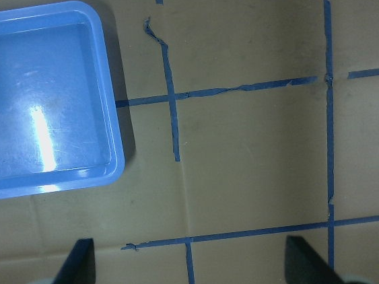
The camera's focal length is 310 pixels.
Please state the horizontal and vertical adjustment that aligns the gripper's axis with the tape lines at (171, 98). Answer in a sentence.
The gripper is lined up with the tape lines at (171, 98) once it moves 6 mm left and 77 mm up.

How far should I advance the hand so its fingertips are level with the tape lines at (171, 98)? Answer in a sentence.
Only counting the approach direction, the tape lines at (171, 98) is forward of the fingertip plane by 320 mm.

